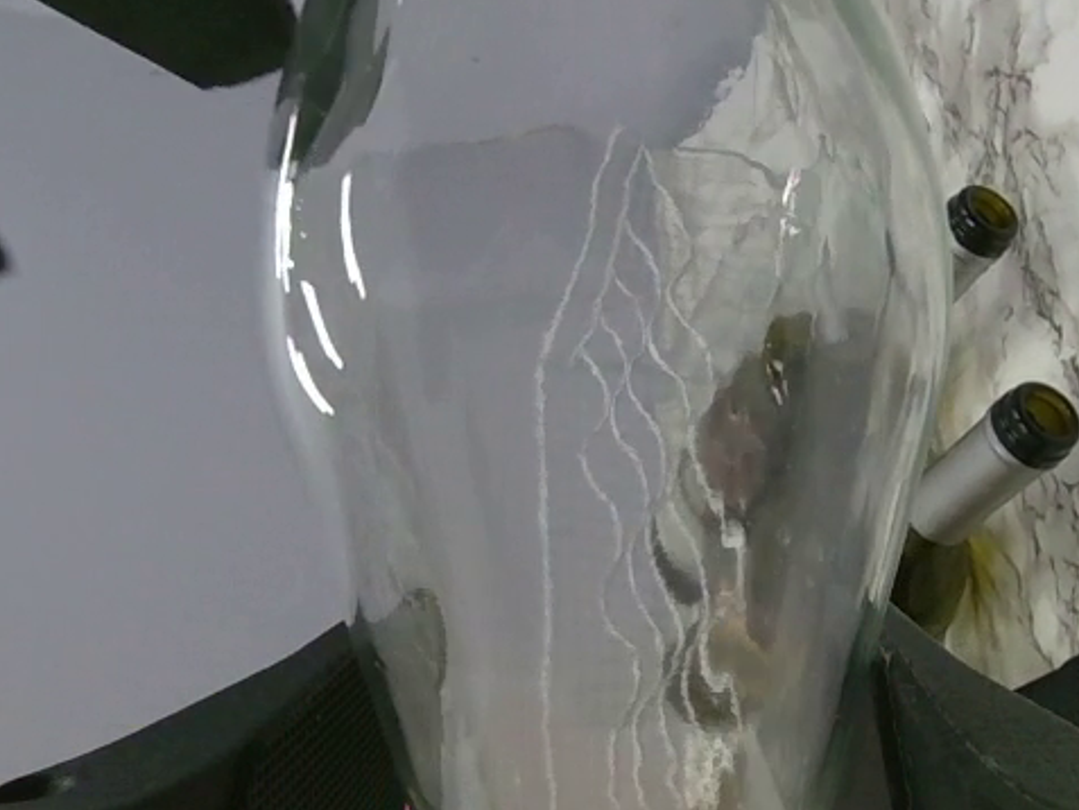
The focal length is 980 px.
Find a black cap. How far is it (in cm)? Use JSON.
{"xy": [980, 216], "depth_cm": 36.4}
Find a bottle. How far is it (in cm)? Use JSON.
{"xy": [1021, 442], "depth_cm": 31.9}
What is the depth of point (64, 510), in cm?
63.5
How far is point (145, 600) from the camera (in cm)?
63.4
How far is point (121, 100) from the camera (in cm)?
73.6
